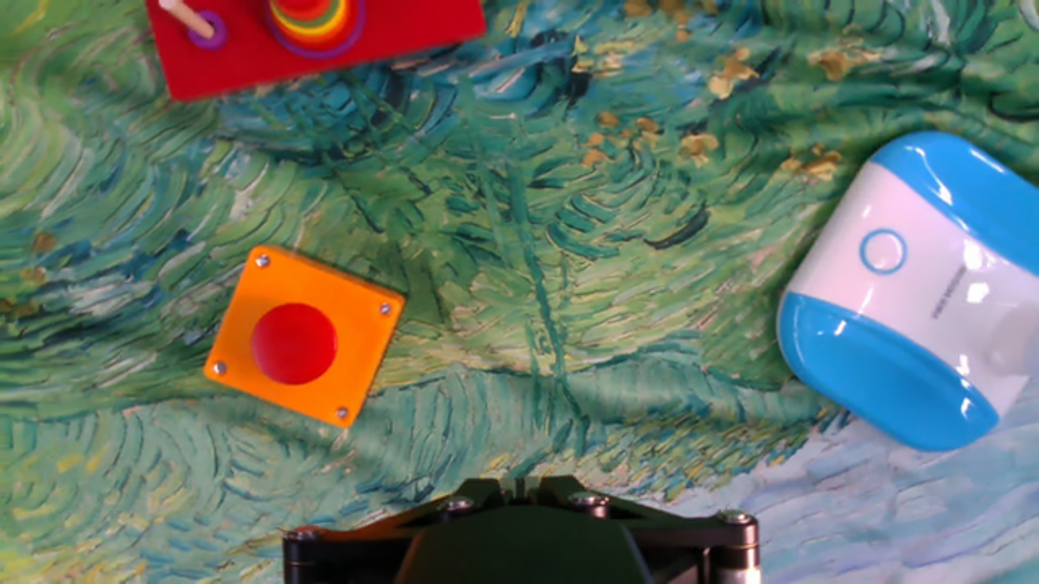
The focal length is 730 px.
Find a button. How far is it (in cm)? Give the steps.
Location: (883, 252)
Opposite edges: (861, 251), (905, 251)
Apparent size = 905 - 861 = 44 px
True size ≈ 2.5 cm
Distance from the camera = focal length × true size / apparent size = 730 × 2.5 / 44 = 41.5 cm
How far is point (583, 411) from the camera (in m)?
0.449
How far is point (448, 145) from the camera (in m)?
0.429
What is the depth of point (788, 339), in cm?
43.6
